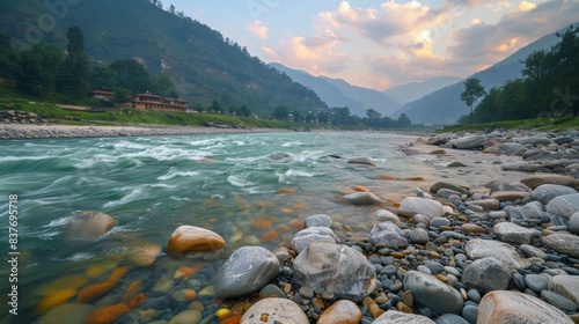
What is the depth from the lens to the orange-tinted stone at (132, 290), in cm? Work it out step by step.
Edge pixels: (140, 280), (125, 301)
True size parallel to the image plane ~ 38.9 cm
Apparent size = sqrt((140 - 125)**2 + (301 - 280)**2) = 26 px
Focal length ~ 240 px
Distance = focal length * true size / apparent size = 240 * 38.9 / 26 = 359.1 cm
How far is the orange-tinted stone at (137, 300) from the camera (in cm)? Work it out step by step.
Edge pixels: (128, 306), (145, 294)
True size parallel to the image plane ~ 29.0 cm
Apparent size = sqrt((145 - 128)**2 + (306 - 294)**2) = 21 px
Distance = focal length * true size / apparent size = 240 * 29.0 / 21 = 331.4 cm
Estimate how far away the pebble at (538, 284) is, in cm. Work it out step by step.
Edge pixels: (525, 281), (548, 281)
True size parallel to the image plane ~ 29.6 cm
Apparent size = 548 - 525 = 23 px
Distance = focal length * true size / apparent size = 240 * 29.6 / 23 = 308.9 cm
